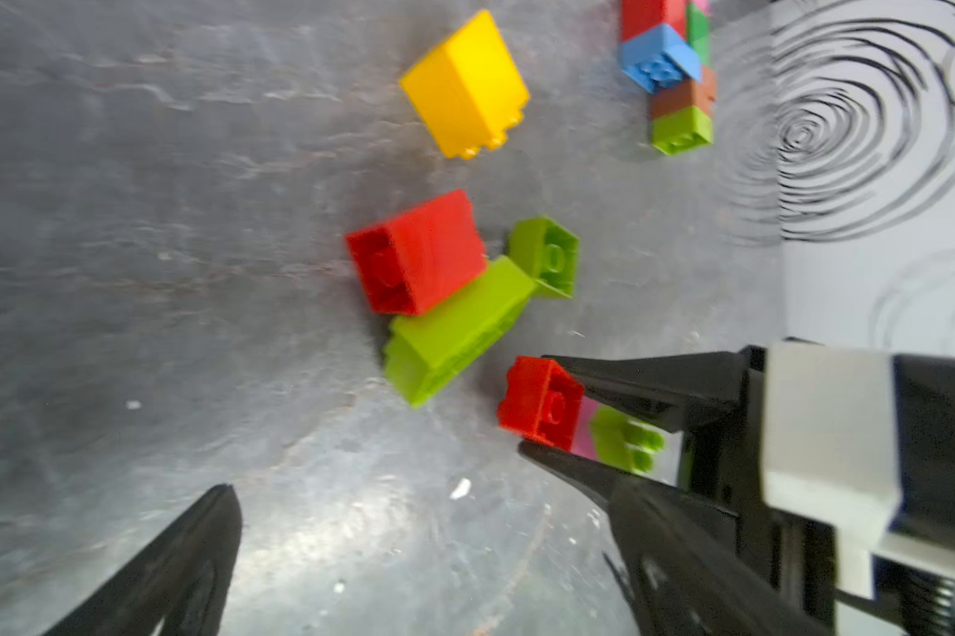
The arm's lateral step to align the jaws with the lime oblong brick near (455, 327) is 12 millimetres right.
In the gripper's forward direction, the gap from the tips to the lime oblong brick near (455, 327) measures 63 millimetres.
